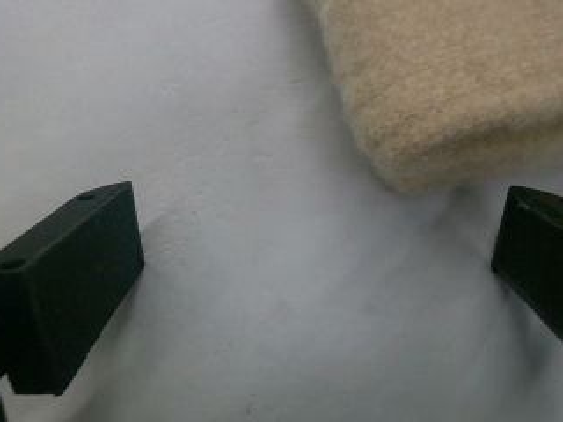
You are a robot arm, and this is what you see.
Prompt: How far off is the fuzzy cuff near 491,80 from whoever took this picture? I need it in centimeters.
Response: 7.5 centimeters

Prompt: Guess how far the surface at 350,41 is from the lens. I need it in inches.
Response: 3.6 inches

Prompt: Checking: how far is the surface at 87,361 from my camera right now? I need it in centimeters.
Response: 8.9 centimeters

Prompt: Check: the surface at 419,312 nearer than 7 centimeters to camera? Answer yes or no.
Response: No

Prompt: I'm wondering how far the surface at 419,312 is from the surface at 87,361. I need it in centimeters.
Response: 8.0 centimeters

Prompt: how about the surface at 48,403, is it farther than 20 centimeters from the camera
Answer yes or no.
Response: No

